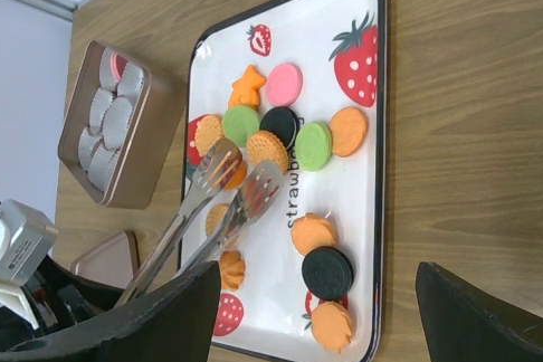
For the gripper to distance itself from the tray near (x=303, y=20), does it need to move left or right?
right
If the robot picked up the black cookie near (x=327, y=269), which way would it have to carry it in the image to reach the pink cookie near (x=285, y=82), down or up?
up
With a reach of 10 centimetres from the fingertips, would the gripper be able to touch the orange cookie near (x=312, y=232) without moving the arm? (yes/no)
no
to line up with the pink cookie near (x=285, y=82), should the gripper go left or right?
left
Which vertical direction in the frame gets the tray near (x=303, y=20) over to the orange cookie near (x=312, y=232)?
down
